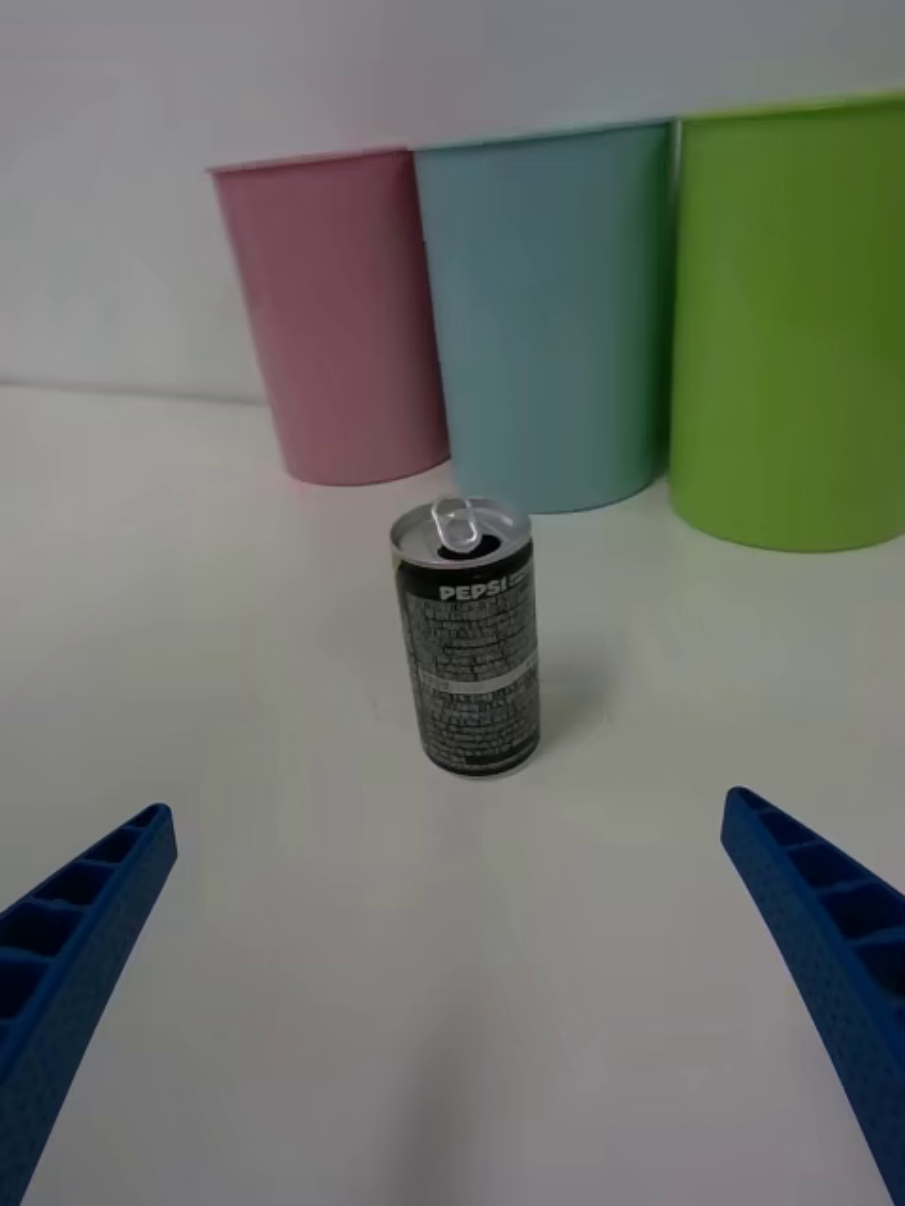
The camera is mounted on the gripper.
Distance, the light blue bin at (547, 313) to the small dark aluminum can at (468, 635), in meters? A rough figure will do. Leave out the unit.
0.25
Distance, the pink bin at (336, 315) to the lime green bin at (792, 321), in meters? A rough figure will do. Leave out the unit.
0.29
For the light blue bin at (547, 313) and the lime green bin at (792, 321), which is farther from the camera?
light blue bin
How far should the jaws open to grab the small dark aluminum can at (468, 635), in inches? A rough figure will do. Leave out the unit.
2
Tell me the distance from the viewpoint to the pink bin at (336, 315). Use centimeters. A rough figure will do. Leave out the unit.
51
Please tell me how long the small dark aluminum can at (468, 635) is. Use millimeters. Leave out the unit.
113
